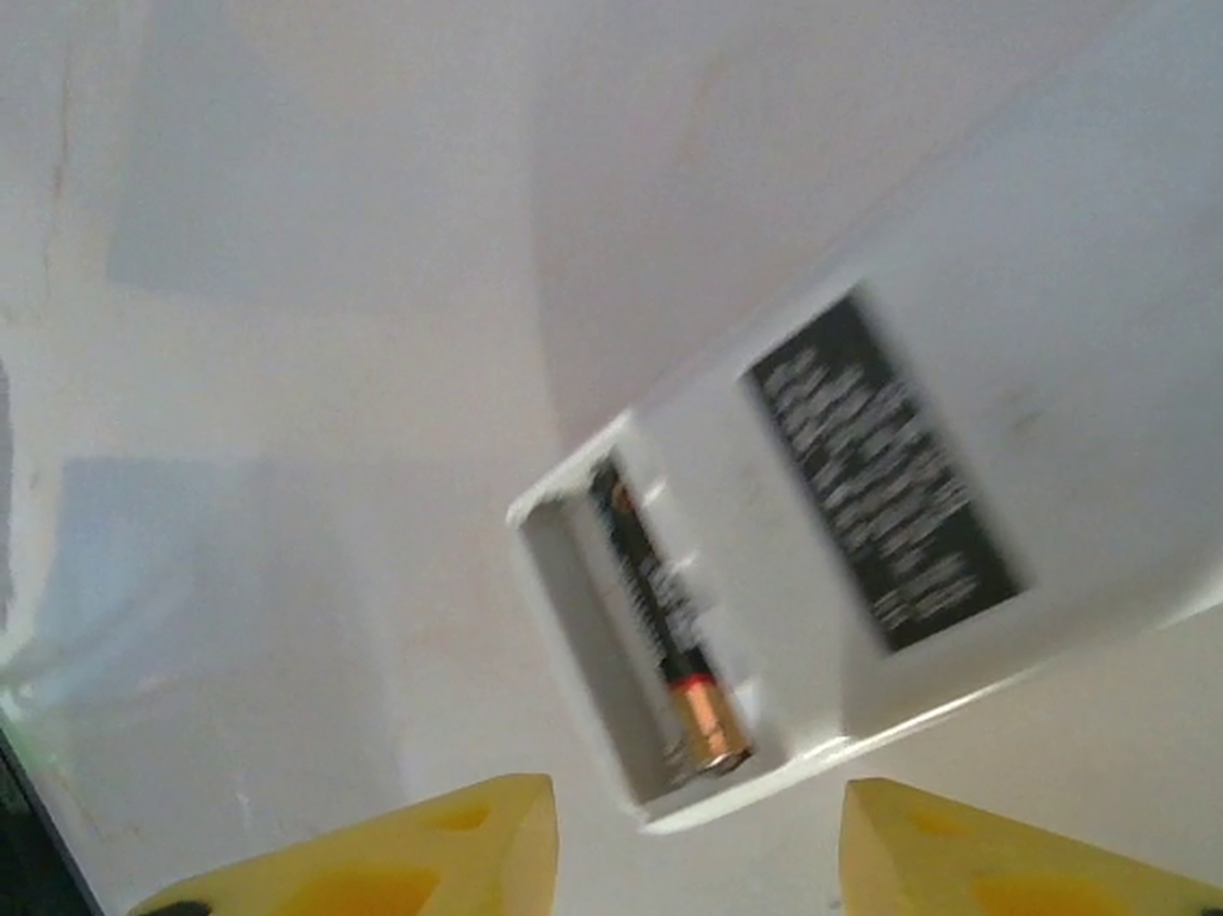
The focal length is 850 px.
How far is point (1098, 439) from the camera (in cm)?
7.8
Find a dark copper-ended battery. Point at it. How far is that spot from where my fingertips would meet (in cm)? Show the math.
Where the fingertips would meet: pixel (699, 815), depth ~ 9.4 cm
Dark copper-ended battery: pixel (718, 744), depth ~ 10.6 cm
Forward = object depth - fingertip depth = 10.6 - 9.4 = 1.2 cm
Right of the fingertips ~ 0.3 cm
Down from the fingertips ~ -0.5 cm
Total distance = sqrt(forward**2 + right**2 + down**2) = sqrt(1.2**2 + 0.3**2 + (-0.5)**2) = 1.3 cm
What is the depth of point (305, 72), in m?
0.18
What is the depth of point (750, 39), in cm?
11.8
